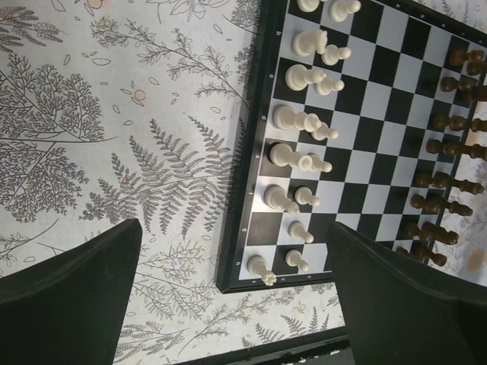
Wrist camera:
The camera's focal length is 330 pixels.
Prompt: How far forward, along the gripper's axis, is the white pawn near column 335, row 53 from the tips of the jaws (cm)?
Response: It's 16.4 centimetres.

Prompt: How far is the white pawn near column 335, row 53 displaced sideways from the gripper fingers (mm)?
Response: It comes to 78 millimetres right.

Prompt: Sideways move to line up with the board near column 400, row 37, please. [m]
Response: Just about 0.149 metres right.

